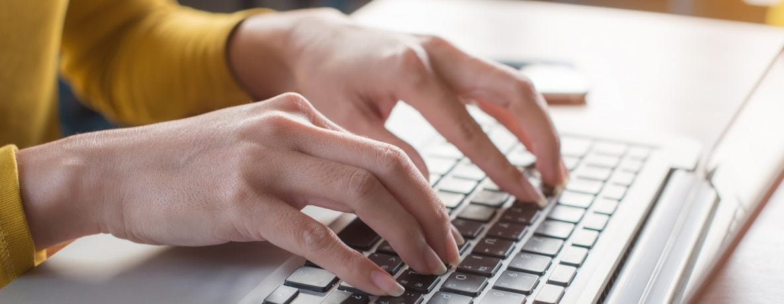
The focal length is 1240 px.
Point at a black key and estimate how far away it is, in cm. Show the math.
Pixel: (311, 279)
Endpoints: (286, 278), (337, 279)
Span in the image = √((337 - 286)² + (279 - 278)²) = 51 px
Physical span ≈ 2.2 cm
Depth = focal length × physical span / span in the image = 1240 × 2.2 / 51 = 53.5 cm
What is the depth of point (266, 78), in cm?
80.3
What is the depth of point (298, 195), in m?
0.552
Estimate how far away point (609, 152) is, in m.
0.706
